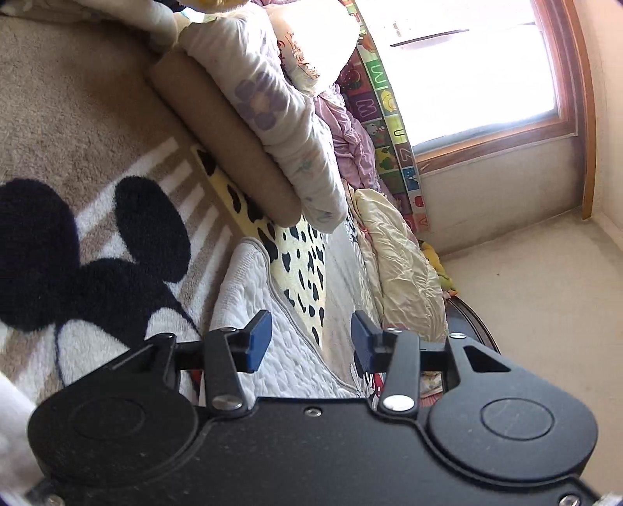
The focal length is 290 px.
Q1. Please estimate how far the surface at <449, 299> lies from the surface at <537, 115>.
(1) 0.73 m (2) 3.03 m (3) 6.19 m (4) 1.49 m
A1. 4

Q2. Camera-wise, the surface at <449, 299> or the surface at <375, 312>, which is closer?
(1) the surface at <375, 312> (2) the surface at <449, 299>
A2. 1

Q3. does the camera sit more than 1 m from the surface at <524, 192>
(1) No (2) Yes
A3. 2

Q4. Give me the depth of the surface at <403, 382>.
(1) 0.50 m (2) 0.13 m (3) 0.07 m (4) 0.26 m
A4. 3

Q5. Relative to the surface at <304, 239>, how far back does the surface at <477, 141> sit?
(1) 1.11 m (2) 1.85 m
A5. 1

